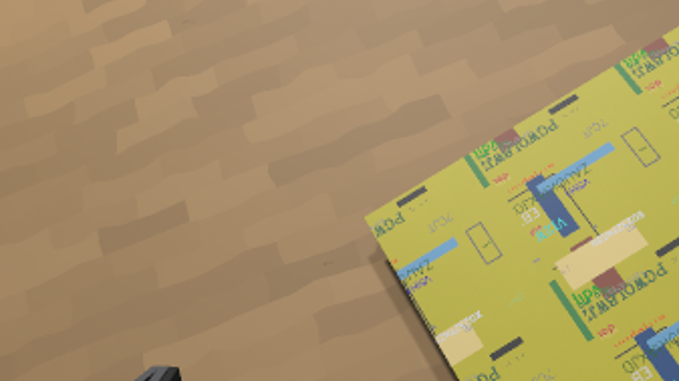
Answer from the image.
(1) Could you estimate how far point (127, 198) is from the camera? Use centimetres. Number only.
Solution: 31.5
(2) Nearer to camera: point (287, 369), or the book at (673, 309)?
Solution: book at (673, 309)
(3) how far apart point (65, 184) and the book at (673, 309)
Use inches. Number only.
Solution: 10.0
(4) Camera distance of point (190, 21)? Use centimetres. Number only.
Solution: 34.3
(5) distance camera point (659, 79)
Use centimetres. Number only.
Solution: 24.9
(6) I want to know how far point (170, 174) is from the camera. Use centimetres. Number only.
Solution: 31.4
